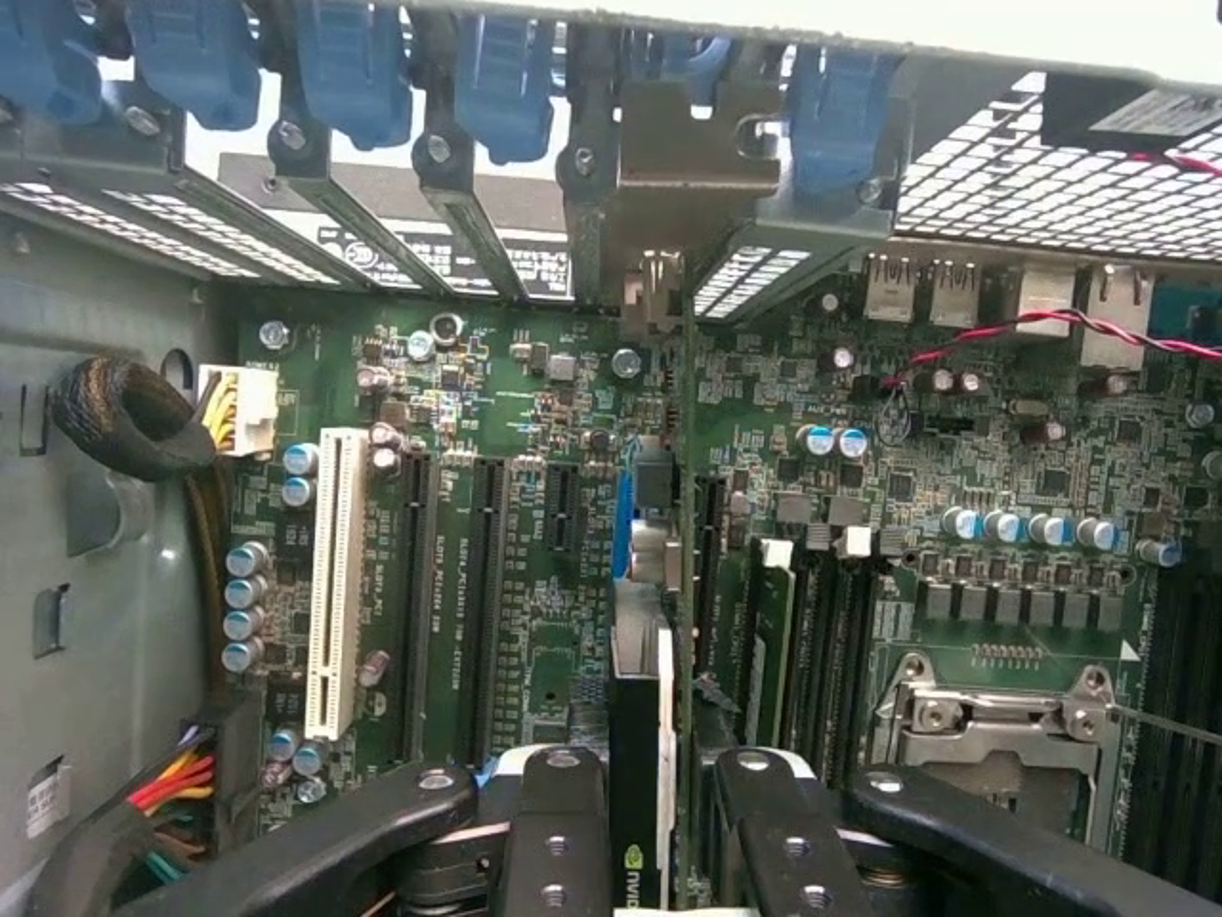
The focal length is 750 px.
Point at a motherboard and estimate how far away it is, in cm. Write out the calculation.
Pixel: (930, 545)
Edge pixels: (236, 544), (1162, 569)
Apparent size = sqrt((1162 - 236)**2 + (569 - 544)**2) = 926 px
Real size ~ 27.4 cm
Depth = focal length * real size / apparent size = 750 * 27.4 / 926 = 22.2 cm
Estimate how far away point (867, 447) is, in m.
0.218
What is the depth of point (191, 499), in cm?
20.4
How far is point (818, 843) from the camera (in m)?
0.083
